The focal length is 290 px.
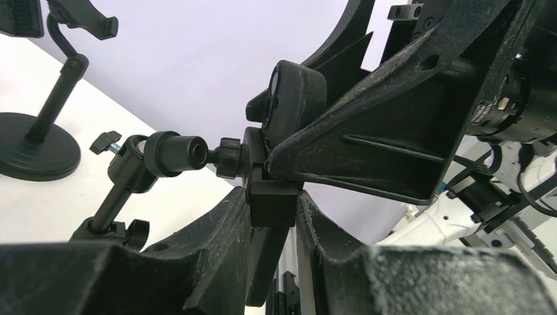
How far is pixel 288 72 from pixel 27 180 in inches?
14.51

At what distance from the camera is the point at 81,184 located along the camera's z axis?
387 millimetres

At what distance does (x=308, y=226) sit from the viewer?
9.3 centimetres

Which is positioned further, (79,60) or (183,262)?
(79,60)

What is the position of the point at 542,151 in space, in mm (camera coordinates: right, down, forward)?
(233, -9, 253)

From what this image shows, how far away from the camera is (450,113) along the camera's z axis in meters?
0.126

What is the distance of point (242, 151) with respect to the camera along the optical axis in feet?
0.583

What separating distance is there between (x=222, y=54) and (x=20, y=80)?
1.117 feet

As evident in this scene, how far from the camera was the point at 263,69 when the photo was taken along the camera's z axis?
0.617 meters

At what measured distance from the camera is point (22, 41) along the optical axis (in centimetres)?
51.8

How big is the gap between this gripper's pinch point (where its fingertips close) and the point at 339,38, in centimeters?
11.9

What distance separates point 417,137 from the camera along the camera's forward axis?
13.7 centimetres

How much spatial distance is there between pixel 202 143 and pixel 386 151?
0.102m

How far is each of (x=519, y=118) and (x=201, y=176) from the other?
1.802 ft

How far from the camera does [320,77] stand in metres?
0.131

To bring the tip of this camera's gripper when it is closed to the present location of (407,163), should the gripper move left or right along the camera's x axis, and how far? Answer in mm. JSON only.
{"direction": "right", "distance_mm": 67}

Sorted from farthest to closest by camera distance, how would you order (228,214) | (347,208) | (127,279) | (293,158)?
(347,208) → (293,158) → (228,214) → (127,279)

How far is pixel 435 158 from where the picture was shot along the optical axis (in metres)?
0.131

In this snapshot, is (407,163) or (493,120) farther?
(493,120)

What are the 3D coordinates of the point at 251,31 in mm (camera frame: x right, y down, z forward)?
(-64, -266, 586)

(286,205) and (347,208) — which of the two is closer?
(286,205)

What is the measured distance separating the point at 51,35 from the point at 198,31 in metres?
0.315

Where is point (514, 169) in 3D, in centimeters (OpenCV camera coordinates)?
(28.5, 1.1, 34.6)

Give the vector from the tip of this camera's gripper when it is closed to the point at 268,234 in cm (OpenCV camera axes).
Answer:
(-0.3, 2.4, 0.7)

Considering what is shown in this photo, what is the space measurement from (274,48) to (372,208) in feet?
1.573

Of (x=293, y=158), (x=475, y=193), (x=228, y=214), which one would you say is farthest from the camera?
(x=475, y=193)

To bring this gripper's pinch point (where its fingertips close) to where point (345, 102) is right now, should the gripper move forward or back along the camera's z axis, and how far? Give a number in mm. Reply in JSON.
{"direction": "back", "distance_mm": 22}
